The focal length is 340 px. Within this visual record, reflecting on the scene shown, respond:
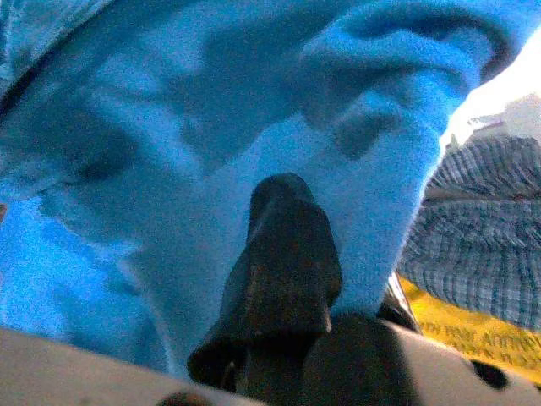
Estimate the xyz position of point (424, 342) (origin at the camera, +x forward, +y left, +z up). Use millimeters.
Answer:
(64, -29, -27)

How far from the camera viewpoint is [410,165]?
0.067 metres

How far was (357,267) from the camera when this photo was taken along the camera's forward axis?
63mm

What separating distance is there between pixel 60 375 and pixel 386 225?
59 mm

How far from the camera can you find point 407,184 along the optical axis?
0.066 metres

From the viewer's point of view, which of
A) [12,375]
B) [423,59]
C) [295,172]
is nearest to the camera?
[12,375]

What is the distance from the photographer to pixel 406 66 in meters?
0.074

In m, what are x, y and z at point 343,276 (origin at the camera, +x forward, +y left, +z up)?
(0.063, -0.013, -0.014)

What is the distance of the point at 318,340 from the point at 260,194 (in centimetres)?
3.5

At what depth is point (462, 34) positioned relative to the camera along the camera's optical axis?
0.074m

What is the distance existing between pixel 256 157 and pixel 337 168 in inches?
1.60

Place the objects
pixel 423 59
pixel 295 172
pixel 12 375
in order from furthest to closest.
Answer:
pixel 295 172
pixel 423 59
pixel 12 375

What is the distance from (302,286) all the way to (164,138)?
9.3cm

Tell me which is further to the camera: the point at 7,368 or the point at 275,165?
the point at 275,165

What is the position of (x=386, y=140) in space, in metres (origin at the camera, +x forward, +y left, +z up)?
(0.071, -0.024, 0.012)

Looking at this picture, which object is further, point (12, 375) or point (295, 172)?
point (295, 172)

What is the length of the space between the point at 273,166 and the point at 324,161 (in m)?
0.025

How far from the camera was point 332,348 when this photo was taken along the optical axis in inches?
2.52

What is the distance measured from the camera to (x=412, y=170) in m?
0.067

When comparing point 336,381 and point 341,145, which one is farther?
point 341,145

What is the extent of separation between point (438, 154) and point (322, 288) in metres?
0.035

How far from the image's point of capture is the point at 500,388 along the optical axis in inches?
2.39

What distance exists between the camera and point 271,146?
0.116 m
